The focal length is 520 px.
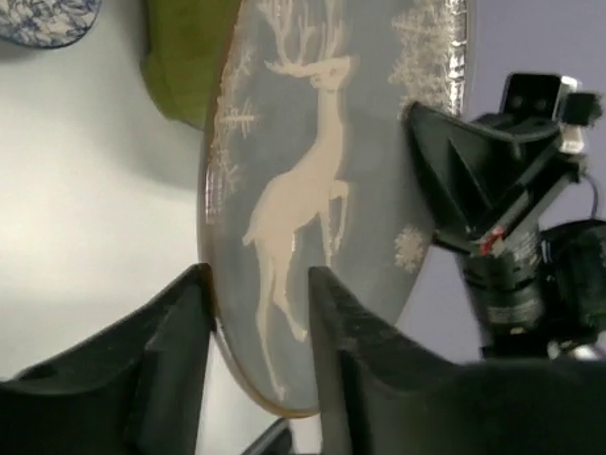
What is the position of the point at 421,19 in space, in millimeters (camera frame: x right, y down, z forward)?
(55, -96, 238)

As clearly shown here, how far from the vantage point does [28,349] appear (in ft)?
0.98

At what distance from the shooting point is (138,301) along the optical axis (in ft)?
1.36

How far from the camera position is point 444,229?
0.937 feet

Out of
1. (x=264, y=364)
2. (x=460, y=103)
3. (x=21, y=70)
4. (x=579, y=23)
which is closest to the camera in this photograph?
(x=264, y=364)

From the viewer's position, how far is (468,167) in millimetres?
289

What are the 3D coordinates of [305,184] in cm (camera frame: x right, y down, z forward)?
(0.1, -1.5, 18.4)

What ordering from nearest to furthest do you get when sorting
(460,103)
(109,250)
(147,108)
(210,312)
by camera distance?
(210,312)
(460,103)
(109,250)
(147,108)

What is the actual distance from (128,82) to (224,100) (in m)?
0.35

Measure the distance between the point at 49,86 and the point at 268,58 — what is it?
0.26m

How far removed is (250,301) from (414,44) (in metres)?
0.15

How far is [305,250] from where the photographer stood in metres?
0.19

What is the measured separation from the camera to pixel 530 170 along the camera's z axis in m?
0.30

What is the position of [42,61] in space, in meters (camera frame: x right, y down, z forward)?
(-0.178, -0.114, 0.340)

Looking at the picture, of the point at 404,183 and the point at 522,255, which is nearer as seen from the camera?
the point at 404,183

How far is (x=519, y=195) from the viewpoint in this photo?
293 millimetres

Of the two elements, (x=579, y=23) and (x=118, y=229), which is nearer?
(x=118, y=229)

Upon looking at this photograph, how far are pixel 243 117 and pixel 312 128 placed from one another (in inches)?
1.73

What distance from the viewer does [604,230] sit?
1.103 ft

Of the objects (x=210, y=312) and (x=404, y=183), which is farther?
(x=404, y=183)

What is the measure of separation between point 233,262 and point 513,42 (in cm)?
85.1

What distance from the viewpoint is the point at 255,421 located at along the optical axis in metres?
0.61

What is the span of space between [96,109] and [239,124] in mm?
296
